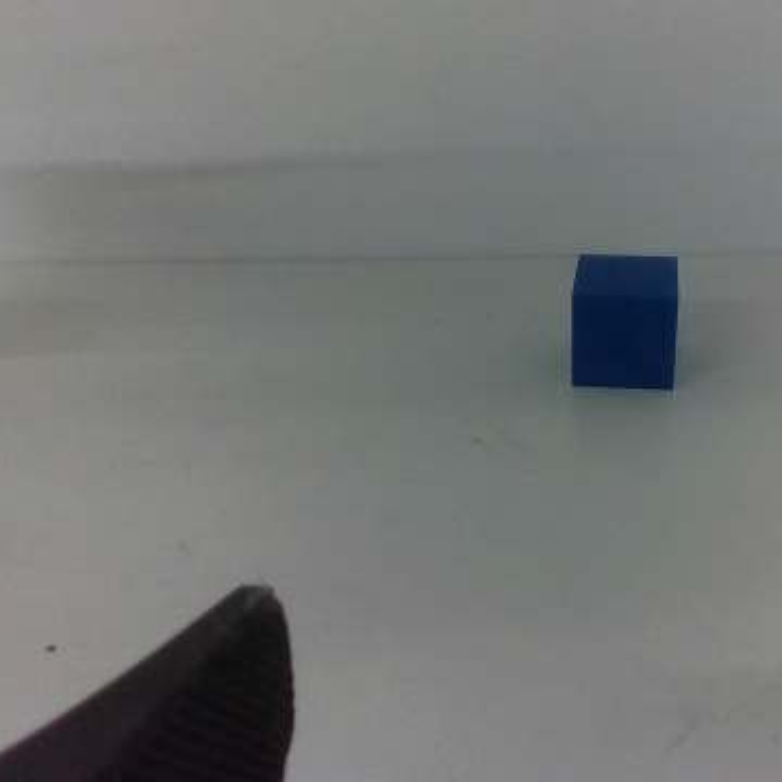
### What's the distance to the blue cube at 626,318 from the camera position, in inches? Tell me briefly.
In camera coordinates, the blue cube at 626,318 has a depth of 18.4 in.

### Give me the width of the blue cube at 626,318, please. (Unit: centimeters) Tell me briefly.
The real-world width of the blue cube at 626,318 is close to 4.9 cm.

